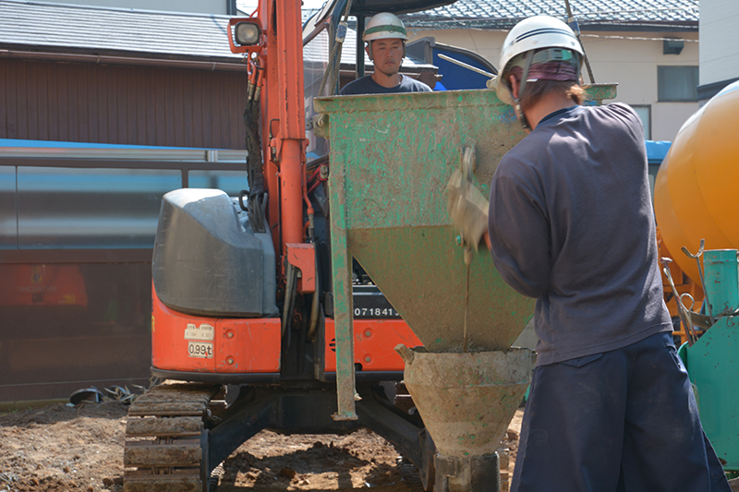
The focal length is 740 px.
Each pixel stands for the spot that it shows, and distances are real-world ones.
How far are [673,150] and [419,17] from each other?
49.6ft

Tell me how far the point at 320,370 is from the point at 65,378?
461 cm

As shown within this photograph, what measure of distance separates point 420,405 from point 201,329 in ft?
4.93

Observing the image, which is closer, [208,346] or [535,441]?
[535,441]

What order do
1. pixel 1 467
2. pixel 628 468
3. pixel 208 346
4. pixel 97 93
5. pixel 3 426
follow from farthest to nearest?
pixel 97 93, pixel 3 426, pixel 1 467, pixel 208 346, pixel 628 468

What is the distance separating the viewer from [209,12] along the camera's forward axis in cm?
1720

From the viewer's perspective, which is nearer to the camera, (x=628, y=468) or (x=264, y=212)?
(x=628, y=468)

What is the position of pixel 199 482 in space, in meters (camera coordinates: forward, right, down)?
(3.82, -0.88, 1.22)

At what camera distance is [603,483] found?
192 cm

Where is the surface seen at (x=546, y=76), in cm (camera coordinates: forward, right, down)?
(211, 50, -48)

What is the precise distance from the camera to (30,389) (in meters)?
7.63

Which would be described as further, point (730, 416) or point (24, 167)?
point (24, 167)

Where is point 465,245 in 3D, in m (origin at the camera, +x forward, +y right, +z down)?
(2.88, 0.37, 0.00)

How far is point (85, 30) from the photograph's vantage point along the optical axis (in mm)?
10688

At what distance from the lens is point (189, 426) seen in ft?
12.8

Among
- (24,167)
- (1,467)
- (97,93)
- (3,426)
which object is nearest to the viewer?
(1,467)

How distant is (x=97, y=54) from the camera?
372 inches

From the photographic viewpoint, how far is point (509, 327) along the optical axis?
3150 mm

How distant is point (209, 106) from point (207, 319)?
6616 mm

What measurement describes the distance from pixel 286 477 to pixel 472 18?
16592 mm

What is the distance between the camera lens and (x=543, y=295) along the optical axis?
2109 mm

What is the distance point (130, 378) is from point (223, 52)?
189 inches

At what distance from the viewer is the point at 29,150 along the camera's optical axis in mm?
9148
